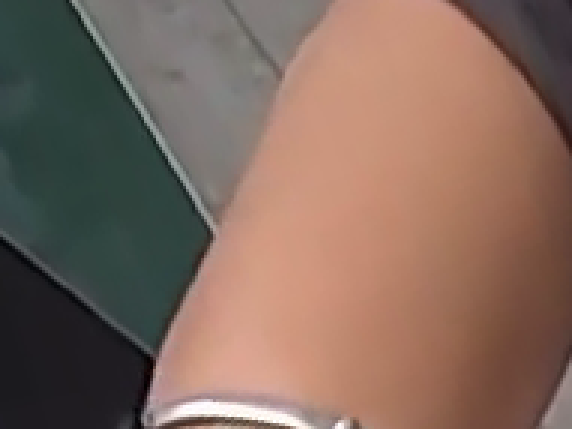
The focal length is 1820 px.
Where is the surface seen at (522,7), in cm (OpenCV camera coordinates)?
(4.6, -4.0, 36.1)

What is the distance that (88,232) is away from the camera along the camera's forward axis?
0.405 meters

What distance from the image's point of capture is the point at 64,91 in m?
0.448

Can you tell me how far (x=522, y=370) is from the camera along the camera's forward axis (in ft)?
1.126

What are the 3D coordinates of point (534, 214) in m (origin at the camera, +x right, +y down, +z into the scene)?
(0.046, 0.000, 0.340)

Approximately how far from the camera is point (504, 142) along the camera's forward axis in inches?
13.23

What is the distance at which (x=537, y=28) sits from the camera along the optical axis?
35.8 centimetres

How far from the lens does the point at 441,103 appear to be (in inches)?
13.34

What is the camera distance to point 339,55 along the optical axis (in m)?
0.351

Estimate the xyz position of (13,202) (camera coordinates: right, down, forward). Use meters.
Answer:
(-0.061, -0.003, 0.410)

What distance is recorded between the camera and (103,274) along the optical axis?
0.395 m

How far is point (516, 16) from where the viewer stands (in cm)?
36.1
